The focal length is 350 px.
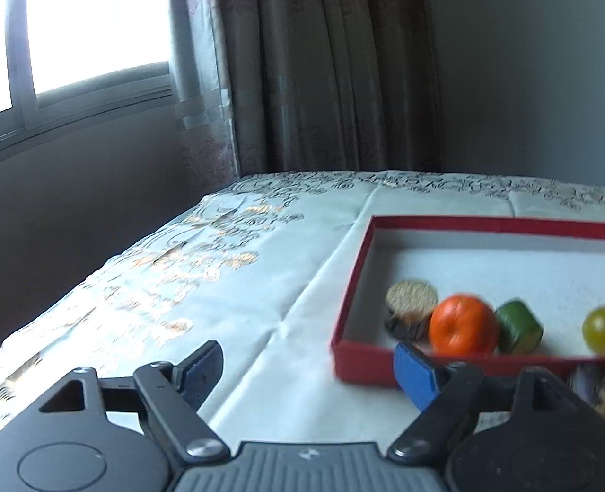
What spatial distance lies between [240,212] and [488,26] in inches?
41.68

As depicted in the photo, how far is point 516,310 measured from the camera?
0.630 ft

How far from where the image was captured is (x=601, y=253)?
0.894 feet

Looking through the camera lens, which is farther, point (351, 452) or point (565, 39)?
point (565, 39)

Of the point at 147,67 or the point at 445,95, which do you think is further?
the point at 445,95

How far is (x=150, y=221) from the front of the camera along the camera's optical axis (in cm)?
78.7

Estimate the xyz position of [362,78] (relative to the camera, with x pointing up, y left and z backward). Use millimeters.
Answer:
(450, -157, -861)

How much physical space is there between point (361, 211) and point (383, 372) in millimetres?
285

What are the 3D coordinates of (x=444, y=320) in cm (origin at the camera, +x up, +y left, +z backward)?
(-4.3, -8.4, -19.3)

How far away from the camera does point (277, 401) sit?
0.20 meters

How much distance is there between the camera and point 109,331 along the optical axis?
0.28 metres

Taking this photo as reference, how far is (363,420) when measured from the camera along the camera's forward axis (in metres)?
0.18

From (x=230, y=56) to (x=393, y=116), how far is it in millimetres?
637

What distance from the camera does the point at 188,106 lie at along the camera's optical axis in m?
0.71

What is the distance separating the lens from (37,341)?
0.889 feet

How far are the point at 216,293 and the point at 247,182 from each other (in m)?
0.39
